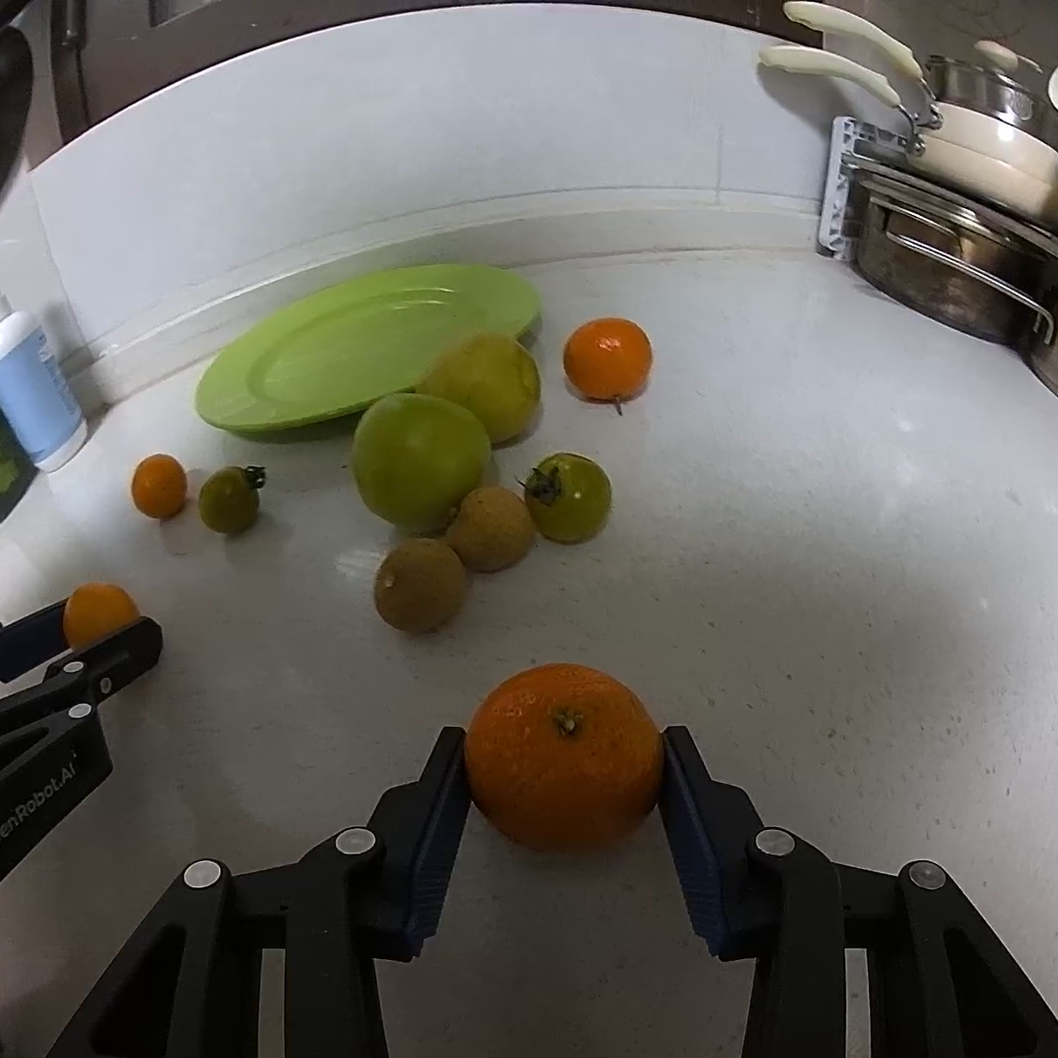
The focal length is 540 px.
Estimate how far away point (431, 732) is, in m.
0.143
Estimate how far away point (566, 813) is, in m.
0.093
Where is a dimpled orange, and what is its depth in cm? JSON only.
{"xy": [563, 764], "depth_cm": 9.4}
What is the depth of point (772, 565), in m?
0.175
